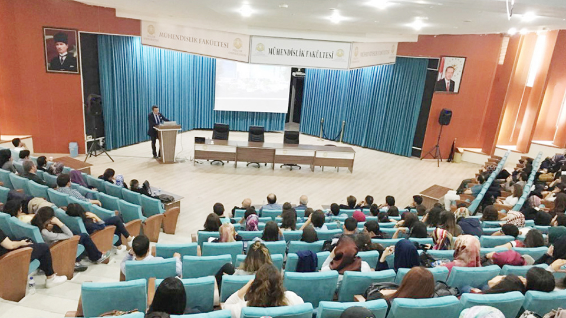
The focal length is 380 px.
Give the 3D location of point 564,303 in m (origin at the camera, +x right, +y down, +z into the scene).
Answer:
(2.11, 1.08, 2.82)

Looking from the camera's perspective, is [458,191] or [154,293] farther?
[458,191]

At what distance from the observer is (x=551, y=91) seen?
12453 mm

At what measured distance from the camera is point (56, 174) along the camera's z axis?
19.7 ft

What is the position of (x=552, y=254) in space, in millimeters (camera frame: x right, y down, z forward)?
(2664, 942, 3734)

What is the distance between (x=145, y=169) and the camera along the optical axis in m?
9.19

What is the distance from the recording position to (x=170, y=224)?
6.10 meters

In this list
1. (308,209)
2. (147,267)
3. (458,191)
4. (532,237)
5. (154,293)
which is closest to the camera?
(154,293)

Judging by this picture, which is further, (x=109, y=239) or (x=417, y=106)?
(x=417, y=106)

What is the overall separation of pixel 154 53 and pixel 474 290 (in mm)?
10966

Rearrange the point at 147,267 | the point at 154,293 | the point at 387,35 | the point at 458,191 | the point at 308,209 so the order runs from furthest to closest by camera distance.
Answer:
1. the point at 387,35
2. the point at 458,191
3. the point at 308,209
4. the point at 147,267
5. the point at 154,293

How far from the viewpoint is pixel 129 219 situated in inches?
218

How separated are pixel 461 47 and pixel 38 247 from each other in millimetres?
12092

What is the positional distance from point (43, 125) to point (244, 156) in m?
4.88

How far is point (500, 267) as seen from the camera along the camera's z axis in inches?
140

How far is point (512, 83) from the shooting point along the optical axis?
480 inches

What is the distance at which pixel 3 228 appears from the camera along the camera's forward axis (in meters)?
4.07

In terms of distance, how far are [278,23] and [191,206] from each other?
4.78 m

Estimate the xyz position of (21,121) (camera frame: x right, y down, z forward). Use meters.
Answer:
(-6.15, -0.88, 8.88)

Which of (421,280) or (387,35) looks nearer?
(421,280)

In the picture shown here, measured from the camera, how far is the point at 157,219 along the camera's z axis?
5566 millimetres

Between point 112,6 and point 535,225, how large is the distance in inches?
359

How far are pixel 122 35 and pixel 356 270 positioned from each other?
900 centimetres
